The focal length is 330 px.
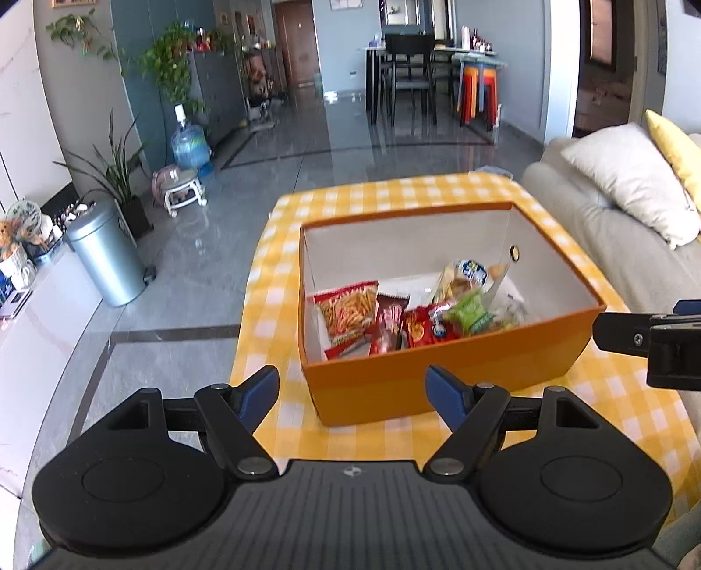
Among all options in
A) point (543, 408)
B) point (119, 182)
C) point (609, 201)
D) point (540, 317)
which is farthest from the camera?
point (119, 182)

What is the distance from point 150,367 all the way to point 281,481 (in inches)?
42.06

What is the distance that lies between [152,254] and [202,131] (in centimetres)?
119.2

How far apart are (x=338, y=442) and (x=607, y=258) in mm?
677

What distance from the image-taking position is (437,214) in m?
0.406

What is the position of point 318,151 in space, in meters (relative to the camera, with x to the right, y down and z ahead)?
(-0.250, -1.031, 2.218)

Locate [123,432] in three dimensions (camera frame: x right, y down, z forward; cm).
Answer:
(-5.7, 3.4, 6.1)

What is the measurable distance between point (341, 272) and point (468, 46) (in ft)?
10.578

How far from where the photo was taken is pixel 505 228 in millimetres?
428

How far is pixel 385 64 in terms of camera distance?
2.569 m

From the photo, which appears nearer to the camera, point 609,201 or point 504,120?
point 609,201

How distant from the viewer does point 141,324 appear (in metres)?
1.036

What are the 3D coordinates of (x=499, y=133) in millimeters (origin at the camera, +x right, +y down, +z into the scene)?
(1275, -1395, 2400)

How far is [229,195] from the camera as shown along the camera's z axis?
178.3 centimetres

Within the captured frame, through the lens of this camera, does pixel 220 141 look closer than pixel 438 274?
No

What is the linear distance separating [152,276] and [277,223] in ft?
3.038

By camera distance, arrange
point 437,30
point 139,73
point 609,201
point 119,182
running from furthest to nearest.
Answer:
point 437,30 > point 139,73 > point 119,182 > point 609,201

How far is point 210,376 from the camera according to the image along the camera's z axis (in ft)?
2.805

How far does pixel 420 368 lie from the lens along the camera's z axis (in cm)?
25.6

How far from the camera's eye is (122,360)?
35.96 inches

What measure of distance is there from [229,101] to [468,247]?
322.6cm

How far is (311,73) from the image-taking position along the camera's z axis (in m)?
4.701

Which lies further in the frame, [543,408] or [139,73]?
[139,73]
